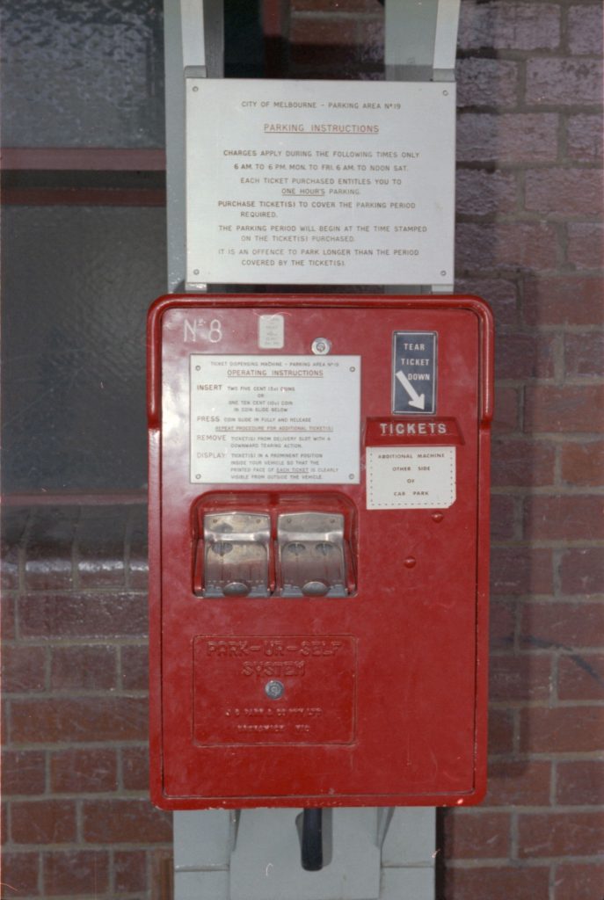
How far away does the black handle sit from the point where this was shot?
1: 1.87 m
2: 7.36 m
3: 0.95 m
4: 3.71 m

1: 1.87 m

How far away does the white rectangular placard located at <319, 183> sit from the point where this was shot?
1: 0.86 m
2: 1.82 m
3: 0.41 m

2: 1.82 m

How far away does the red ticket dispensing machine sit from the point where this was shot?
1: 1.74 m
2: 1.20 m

1: 1.74 m

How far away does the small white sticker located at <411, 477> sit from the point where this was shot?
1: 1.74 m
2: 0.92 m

1: 1.74 m

